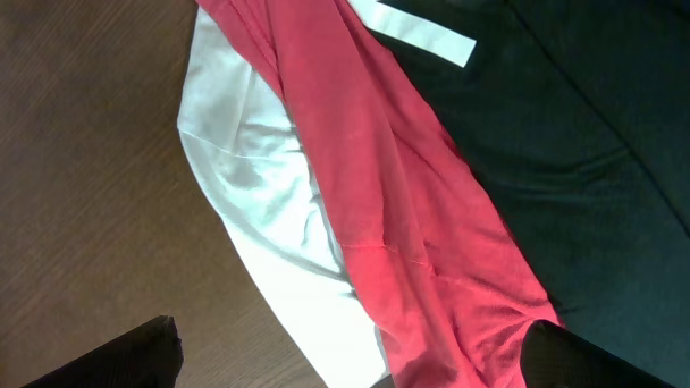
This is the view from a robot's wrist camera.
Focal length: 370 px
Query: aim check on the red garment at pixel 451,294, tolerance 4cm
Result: No
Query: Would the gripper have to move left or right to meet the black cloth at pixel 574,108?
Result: right
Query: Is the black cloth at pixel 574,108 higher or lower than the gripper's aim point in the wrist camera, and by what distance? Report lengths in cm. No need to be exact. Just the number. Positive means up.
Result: 4
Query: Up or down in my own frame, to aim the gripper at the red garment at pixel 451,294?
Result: down
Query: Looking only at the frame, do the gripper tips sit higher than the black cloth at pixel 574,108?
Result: No
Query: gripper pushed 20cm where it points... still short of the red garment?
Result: No
